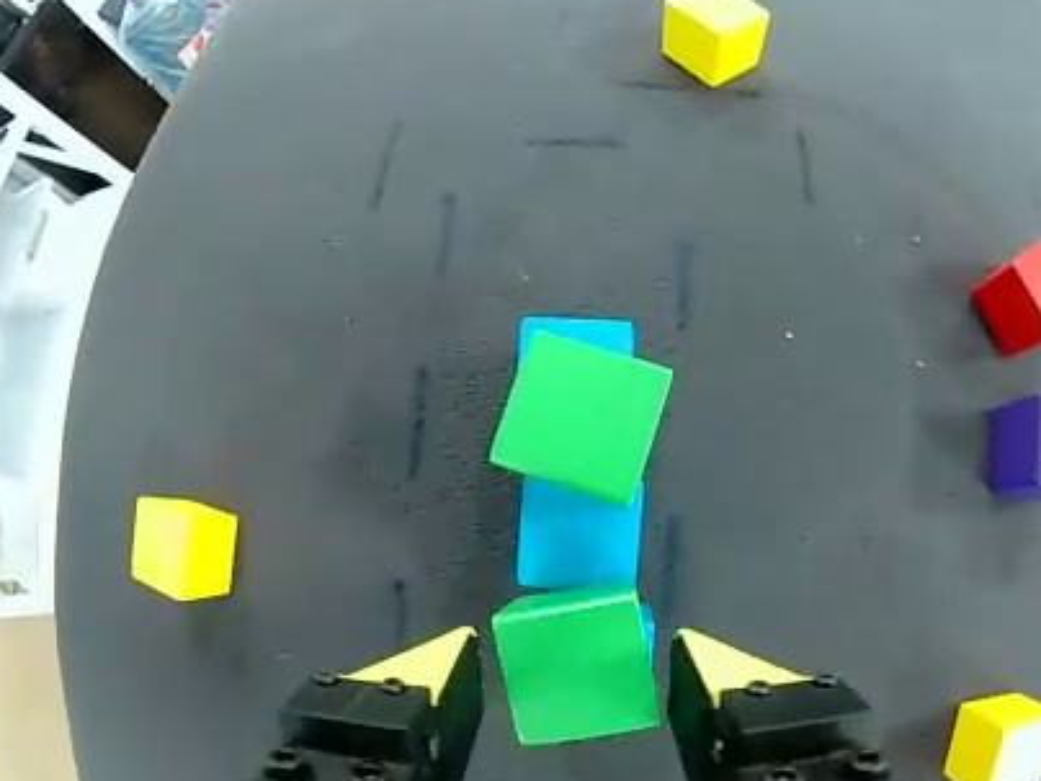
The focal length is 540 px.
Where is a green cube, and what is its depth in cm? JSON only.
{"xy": [586, 405], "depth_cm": 10.8}
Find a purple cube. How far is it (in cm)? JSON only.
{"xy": [1039, 431], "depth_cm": 12.6}
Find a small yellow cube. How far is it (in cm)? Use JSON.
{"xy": [179, 537], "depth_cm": 14.4}
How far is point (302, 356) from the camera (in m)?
0.180
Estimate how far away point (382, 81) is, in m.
0.197
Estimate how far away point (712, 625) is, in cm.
15.5
